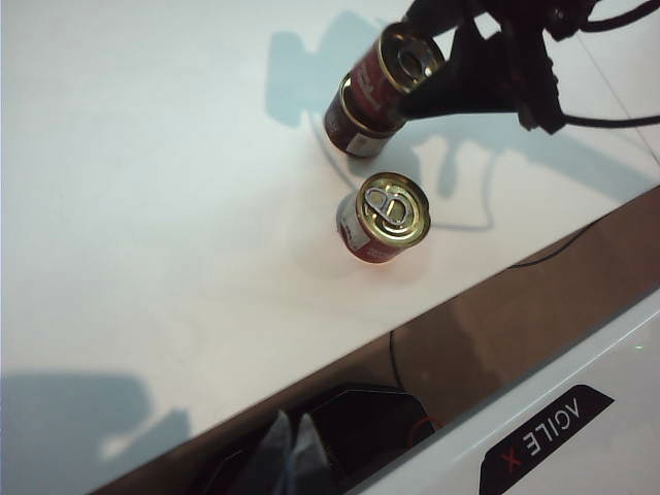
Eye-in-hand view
<question>What's the image-vertical offset of the held can at (x=384, y=72) from the gripper's line in the wrist camera, in cm?</question>
<answer>up by 3.5</answer>
<question>Is my end effector aligned on the lone can at (x=382, y=219) inside 4 cm? Reply YES or NO.</question>
<answer>NO.</answer>
<question>The held can at (x=384, y=72): left or right of the hand?</question>
<answer>right</answer>
<question>would 11 cm of forward travel leave the gripper short of the lone can at (x=382, y=219)
Reply YES or NO.</question>
<answer>YES.</answer>
